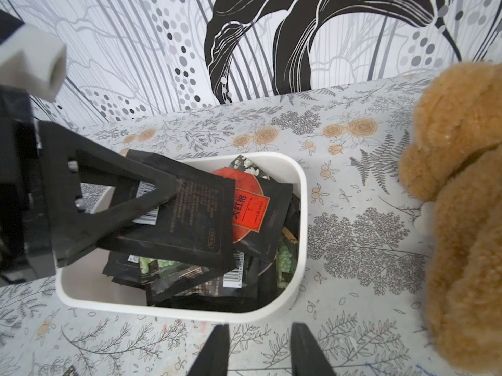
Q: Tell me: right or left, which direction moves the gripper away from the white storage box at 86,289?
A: right
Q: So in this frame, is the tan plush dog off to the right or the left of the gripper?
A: right
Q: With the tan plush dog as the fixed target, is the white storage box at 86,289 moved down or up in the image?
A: up
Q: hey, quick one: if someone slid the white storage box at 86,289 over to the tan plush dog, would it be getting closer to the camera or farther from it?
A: closer
